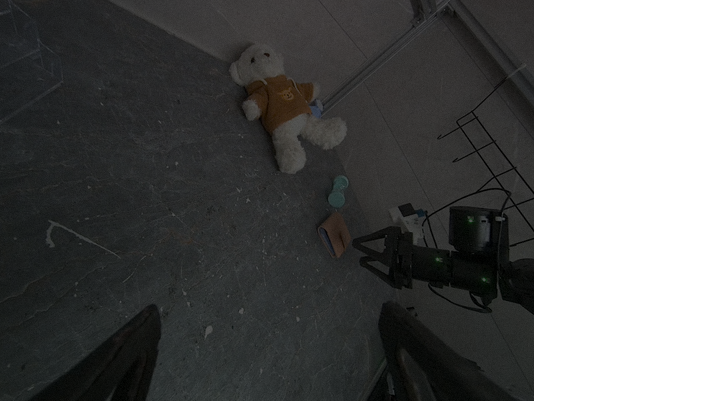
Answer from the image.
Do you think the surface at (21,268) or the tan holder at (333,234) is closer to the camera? surface at (21,268)
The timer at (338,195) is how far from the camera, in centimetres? 59.2
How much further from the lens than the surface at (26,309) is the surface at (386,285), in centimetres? 45.0
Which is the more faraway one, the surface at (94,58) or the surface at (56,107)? surface at (94,58)
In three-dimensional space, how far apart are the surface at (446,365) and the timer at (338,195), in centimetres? 55.0
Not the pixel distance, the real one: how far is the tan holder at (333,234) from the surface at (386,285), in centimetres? 26.5
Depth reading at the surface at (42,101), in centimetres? 25.3
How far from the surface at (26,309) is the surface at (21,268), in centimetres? 3.2
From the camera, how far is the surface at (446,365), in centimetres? 6.3
